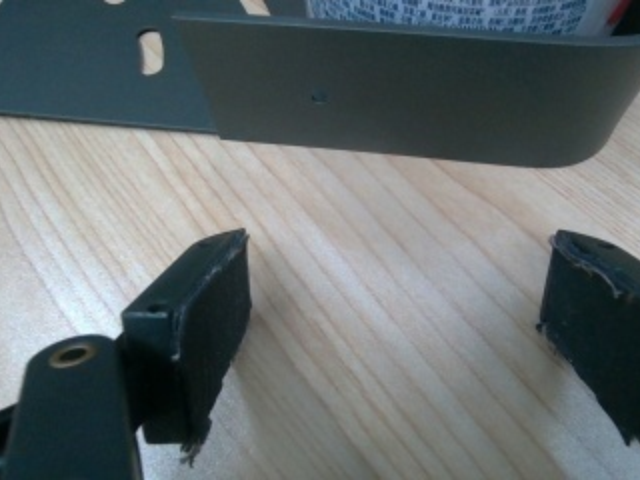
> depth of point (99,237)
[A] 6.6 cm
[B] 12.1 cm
B
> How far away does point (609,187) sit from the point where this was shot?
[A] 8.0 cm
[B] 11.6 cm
B
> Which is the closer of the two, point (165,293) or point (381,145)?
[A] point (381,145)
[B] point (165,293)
B
